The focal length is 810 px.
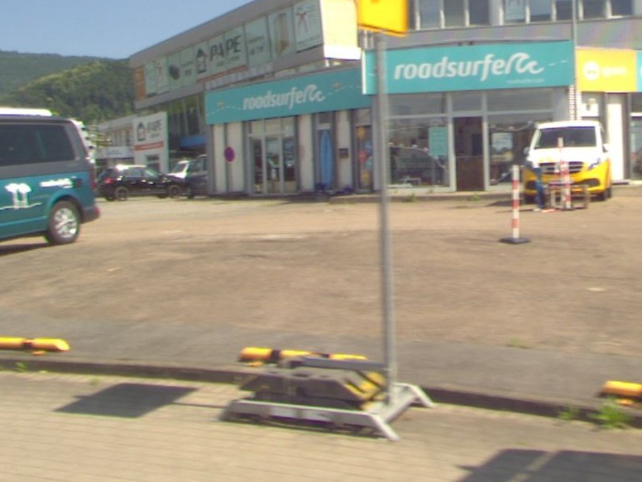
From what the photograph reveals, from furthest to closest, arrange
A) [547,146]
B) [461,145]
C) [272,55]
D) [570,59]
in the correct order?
[272,55] → [461,145] → [570,59] → [547,146]

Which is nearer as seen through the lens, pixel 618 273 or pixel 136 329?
pixel 136 329

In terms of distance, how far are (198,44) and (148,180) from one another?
58.1 feet

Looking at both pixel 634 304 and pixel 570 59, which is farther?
pixel 570 59

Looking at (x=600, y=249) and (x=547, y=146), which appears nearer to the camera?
(x=600, y=249)

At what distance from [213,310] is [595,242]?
504 centimetres

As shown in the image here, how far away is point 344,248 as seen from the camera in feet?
32.1

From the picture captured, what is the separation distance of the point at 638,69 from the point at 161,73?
44.3 metres

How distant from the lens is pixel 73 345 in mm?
6690

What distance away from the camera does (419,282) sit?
8.00 m

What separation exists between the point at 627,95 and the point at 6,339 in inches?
927

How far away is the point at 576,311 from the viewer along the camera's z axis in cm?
650

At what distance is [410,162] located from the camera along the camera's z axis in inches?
1107

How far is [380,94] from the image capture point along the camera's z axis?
25.3 m

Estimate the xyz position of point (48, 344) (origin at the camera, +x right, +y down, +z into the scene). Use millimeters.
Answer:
(-2017, 733, 6557)

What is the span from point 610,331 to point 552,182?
1223 cm

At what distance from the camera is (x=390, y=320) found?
669 cm

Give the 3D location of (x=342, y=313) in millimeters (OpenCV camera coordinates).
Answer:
(197, 590, 7011)

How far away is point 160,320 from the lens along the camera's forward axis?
726 centimetres

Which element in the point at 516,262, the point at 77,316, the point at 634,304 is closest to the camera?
the point at 634,304

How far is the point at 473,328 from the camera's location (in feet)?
20.2

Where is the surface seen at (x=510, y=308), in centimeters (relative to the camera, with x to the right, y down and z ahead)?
(162, 56, 680)

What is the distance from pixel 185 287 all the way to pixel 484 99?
58.2 feet
